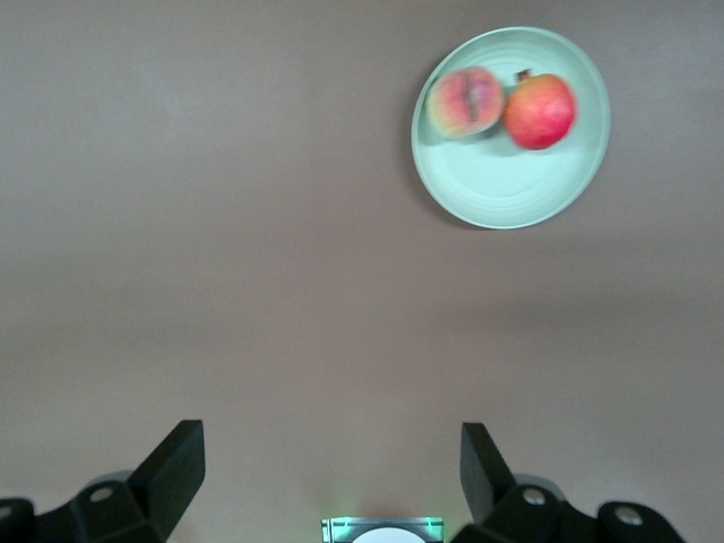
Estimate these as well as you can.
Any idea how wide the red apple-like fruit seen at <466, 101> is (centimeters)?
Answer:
~7.9 cm
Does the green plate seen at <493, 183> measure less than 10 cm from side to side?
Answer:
no
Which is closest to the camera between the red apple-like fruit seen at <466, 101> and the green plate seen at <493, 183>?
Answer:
the red apple-like fruit
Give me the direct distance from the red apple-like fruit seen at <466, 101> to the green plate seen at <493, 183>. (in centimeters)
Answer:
~12.1 cm
